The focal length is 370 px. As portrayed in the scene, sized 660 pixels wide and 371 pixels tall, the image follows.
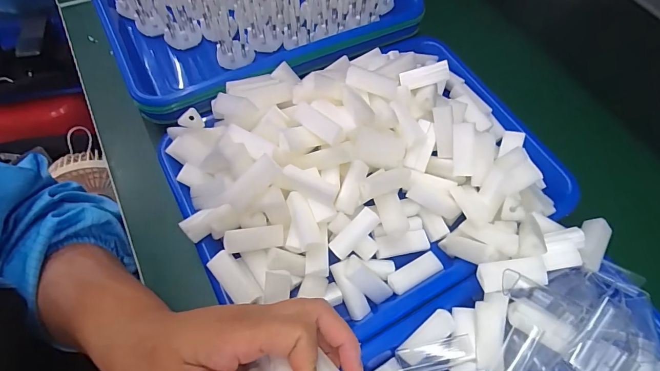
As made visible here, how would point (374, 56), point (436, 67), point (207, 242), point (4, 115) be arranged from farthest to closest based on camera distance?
1. point (4, 115)
2. point (374, 56)
3. point (436, 67)
4. point (207, 242)

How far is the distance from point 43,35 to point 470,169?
0.97 m

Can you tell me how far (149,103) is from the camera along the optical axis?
1.105ft

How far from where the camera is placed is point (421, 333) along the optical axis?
0.27 m

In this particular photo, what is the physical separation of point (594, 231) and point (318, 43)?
0.31 metres

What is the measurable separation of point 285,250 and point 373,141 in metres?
0.12

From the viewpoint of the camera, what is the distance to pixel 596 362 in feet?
0.86

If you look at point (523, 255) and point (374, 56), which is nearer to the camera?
point (523, 255)

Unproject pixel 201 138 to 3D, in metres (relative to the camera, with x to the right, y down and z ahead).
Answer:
(-0.110, -0.041, 0.316)

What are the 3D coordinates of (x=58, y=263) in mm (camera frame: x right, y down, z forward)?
(-197, 56, 267)

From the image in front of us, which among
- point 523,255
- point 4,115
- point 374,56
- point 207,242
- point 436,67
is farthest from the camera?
point 4,115

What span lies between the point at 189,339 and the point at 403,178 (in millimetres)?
214

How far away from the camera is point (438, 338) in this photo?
0.26m

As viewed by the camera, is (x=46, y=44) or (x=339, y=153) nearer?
(x=339, y=153)

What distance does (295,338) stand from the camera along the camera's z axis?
190 mm

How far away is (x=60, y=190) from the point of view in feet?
1.03

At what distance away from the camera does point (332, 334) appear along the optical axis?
0.708 ft

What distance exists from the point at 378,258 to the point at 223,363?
0.525 feet

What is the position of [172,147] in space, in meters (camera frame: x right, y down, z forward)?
(-0.138, -0.033, 0.325)

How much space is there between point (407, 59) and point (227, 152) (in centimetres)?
20.1

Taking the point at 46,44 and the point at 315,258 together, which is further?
the point at 46,44

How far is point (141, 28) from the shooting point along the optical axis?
40.1 cm

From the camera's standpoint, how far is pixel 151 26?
1.307 feet
